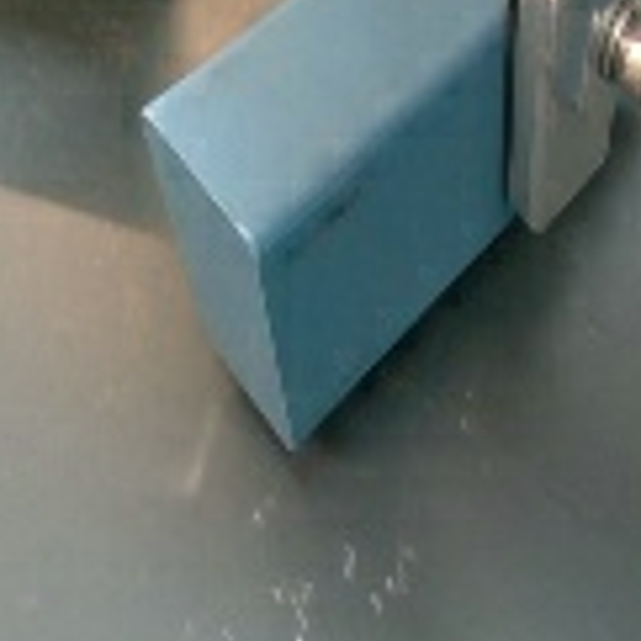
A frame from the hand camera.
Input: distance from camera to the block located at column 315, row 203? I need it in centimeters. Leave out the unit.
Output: 11.4
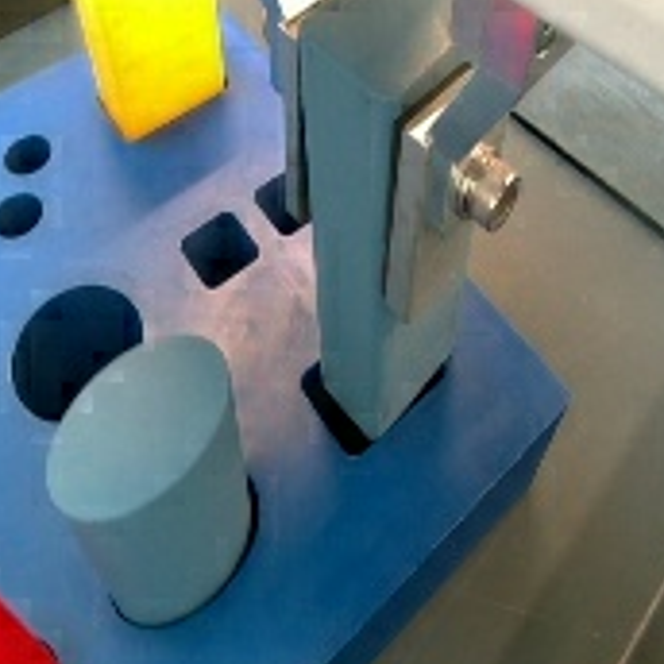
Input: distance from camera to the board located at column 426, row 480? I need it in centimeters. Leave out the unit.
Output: 18.3
